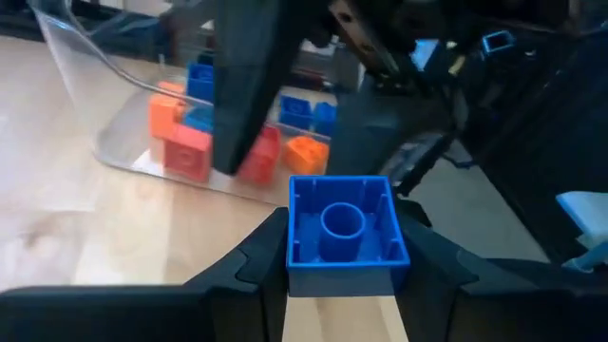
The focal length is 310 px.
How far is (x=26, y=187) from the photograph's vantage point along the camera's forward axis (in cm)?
19.5

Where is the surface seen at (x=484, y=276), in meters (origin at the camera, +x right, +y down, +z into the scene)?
(0.036, 0.021, 0.061)

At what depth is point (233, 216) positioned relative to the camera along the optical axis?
230 mm

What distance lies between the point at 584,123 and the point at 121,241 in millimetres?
1878

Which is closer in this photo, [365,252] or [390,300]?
[365,252]

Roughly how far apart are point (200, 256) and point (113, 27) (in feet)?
0.934

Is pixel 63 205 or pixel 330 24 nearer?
pixel 330 24

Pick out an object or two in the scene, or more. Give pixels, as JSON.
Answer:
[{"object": "small blue block", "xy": [344, 231]}]

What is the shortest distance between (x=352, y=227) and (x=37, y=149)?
9.56 inches

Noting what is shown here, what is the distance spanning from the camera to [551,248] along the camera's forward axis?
1.481 m

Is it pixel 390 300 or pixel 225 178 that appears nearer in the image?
pixel 390 300

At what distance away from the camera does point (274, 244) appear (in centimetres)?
7.8

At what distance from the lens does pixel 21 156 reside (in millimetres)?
210

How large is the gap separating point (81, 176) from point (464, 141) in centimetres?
230.3

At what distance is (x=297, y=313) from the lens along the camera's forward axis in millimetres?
193

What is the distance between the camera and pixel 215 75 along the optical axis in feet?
0.352

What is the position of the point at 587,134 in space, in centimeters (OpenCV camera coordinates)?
(128.4, -18.2, 139.2)

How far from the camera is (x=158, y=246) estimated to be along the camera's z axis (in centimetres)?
19.6
